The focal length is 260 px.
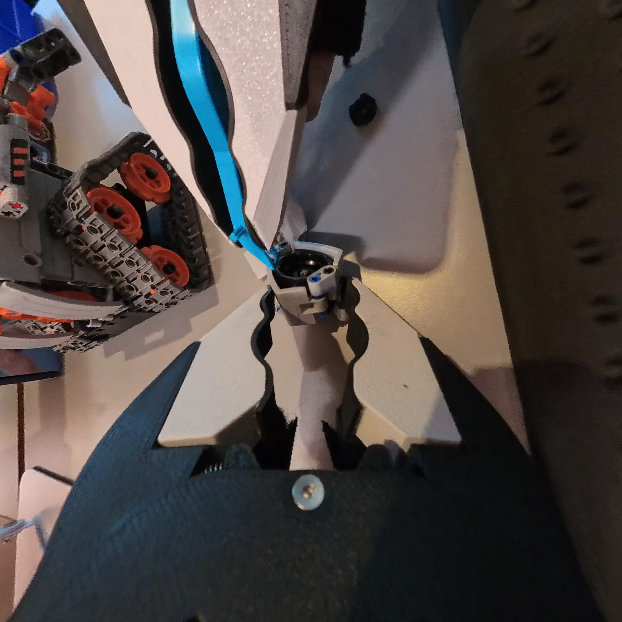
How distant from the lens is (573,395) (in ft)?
0.32

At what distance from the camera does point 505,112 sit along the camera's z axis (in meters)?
0.11

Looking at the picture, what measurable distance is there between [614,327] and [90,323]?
286mm

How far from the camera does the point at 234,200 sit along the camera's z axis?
11.5cm

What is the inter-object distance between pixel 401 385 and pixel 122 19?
0.14 meters

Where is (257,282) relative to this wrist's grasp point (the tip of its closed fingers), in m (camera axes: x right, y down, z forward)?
(-0.038, -0.004, 0.031)

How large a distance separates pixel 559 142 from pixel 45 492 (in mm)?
503

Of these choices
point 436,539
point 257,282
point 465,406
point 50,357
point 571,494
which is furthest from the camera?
point 50,357

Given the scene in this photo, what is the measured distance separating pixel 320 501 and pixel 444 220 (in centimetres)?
13.5

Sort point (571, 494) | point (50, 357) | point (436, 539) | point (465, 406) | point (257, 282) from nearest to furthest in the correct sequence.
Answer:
point (436, 539)
point (465, 406)
point (571, 494)
point (257, 282)
point (50, 357)

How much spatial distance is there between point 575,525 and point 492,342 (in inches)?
2.77

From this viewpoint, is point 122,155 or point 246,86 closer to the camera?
point 246,86

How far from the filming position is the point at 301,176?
0.17m

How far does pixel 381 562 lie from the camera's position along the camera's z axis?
0.04 meters

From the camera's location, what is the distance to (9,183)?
0.12 metres

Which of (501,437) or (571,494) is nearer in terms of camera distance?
(501,437)

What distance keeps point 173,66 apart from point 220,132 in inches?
0.90

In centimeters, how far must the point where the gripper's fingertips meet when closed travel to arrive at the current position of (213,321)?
9.0

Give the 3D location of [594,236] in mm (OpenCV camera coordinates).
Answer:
(102, -27, 94)

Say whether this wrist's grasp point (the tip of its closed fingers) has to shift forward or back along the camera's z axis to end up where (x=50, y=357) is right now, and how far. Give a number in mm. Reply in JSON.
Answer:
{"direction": "forward", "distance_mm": 132}

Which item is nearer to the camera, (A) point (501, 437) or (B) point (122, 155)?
(A) point (501, 437)

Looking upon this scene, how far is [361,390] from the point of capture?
0.07m

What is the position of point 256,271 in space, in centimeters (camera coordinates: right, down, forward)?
(-3.7, -2.7, 17.7)

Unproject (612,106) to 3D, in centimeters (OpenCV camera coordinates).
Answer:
(10.8, -7.3, 9.4)

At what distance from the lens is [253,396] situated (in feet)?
0.24

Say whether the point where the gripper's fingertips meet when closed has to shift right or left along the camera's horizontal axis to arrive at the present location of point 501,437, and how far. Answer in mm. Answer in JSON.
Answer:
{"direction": "right", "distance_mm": 45}

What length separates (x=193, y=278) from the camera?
199 millimetres
